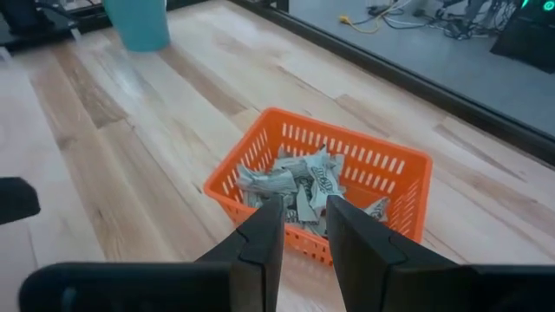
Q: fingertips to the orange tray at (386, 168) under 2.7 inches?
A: No.
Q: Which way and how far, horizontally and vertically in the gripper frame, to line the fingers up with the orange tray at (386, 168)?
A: Right 3.4 inches and down 1.6 inches.
